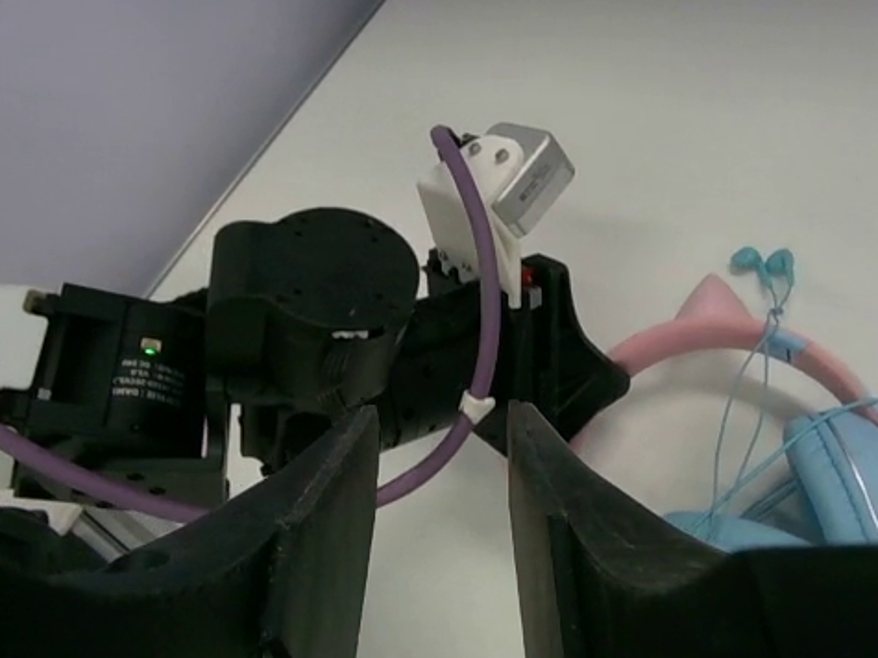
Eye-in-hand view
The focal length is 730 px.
<question>What distance along the pointing axis separates the jaws from the cups at <871, 481>?</question>
<answer>about 0.070 m</answer>
<question>Before grasping the cups at <871, 481>, does the gripper need to go left? Yes or no?</question>
<answer>no</answer>
